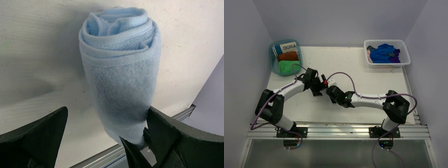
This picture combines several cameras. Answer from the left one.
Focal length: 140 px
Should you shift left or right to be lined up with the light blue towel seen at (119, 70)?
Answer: right
